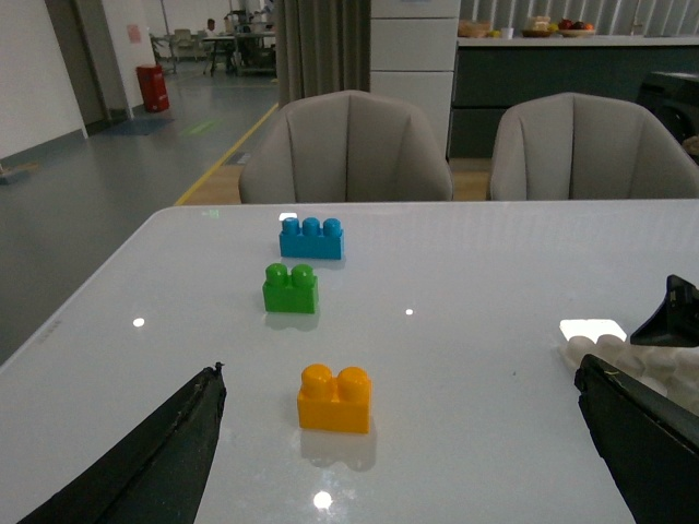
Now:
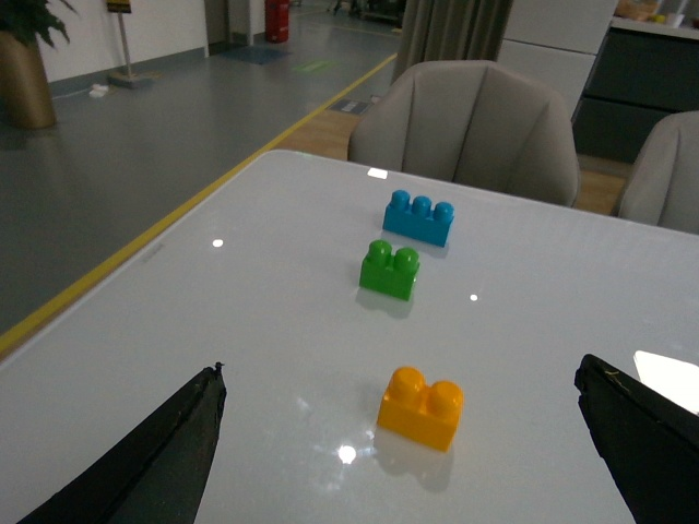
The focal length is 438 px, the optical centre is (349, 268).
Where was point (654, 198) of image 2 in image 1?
[517, 178]
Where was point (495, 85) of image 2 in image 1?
[361, 110]
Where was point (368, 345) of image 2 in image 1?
[283, 361]
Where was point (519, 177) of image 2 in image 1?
[401, 185]
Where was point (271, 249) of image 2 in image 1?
[175, 298]
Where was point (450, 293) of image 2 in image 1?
[352, 297]
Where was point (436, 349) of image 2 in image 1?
[347, 348]
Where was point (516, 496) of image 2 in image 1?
[436, 453]
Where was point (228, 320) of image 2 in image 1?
[141, 373]
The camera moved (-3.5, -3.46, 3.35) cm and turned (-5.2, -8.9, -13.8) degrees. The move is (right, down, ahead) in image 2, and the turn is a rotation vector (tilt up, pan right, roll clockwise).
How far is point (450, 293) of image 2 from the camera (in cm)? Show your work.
Same point in image 1: (352, 297)
Lens distortion: small
Without the rotation = (352, 297) rotated by (5.2, 8.9, 13.8) degrees = (418, 266)
Disparity in x = 418 - 450 = -32 px
Pixels from centre = 418 - 349 = 69 px
Depth = (focal length * move right - pixels from centre * move ahead) / disparity = (438 * (-3.5) - 69 * 3.35) / (-32) = (-1533 - 231.15) / (-32) = -1764.15 / (-32) = 55.1 cm
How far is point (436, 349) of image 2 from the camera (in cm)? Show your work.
Same point in image 1: (347, 348)
Lens distortion: small
Without the rotation = (347, 348) rotated by (5.2, 8.9, 13.8) degrees = (400, 314)
Disparity in x = 400 - 436 = -36 px
Pixels from centre = 400 - 349 = 51 px
Depth = (focal length * move right - pixels from centre * move ahead) / disparity = (438 * (-3.5) - 51 * 3.35) / (-36) = (-1533 - 170.85) / (-36) = -1703.85 / (-36) = 47.3 cm
